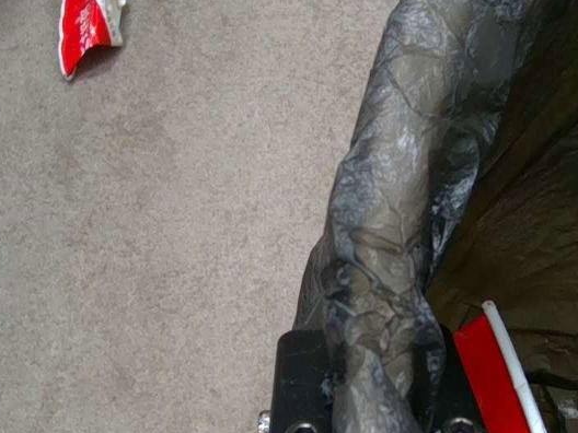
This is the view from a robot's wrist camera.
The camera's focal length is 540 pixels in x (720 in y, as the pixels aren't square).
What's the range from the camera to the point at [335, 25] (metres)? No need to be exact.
0.81 metres
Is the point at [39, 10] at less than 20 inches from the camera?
no
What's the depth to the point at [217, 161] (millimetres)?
680 millimetres
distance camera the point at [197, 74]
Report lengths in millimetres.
763 millimetres
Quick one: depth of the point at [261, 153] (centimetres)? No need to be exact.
68 centimetres
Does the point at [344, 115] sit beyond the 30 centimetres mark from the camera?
yes
